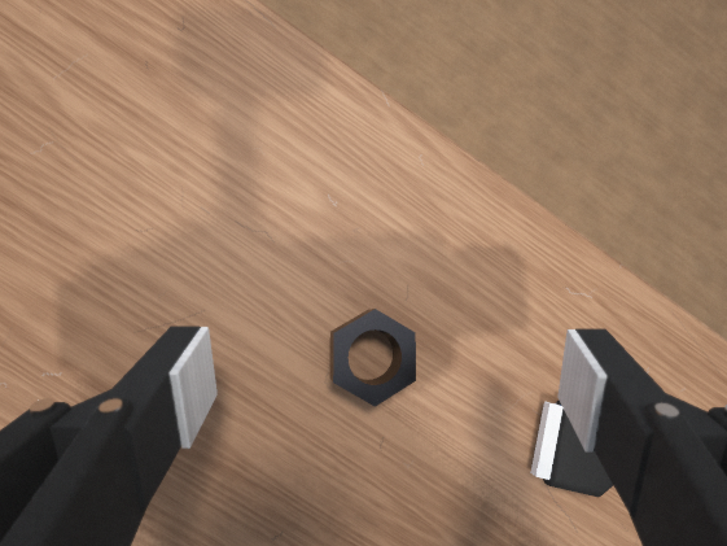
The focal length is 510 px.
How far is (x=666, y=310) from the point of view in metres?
0.239

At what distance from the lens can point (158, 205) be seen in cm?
20.9

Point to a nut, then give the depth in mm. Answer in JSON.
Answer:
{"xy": [394, 372], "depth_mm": 204}

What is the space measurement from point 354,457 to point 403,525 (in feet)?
0.112

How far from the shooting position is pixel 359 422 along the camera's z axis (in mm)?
214

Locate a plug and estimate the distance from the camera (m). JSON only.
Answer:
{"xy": [566, 455], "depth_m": 0.214}

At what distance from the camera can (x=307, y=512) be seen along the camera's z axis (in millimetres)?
208

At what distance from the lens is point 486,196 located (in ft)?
0.755

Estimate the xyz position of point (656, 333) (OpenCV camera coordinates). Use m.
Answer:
(0.137, 0.028, 0.237)

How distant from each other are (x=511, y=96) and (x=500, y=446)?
121.0cm

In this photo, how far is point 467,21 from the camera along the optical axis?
126.7 centimetres

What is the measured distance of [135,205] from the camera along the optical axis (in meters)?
0.208

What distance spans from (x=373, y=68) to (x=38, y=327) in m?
1.154

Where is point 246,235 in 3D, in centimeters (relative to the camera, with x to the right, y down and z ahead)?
(-4.8, -1.6, 21.3)

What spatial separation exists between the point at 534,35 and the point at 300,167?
1.304 m

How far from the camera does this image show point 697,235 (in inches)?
51.82
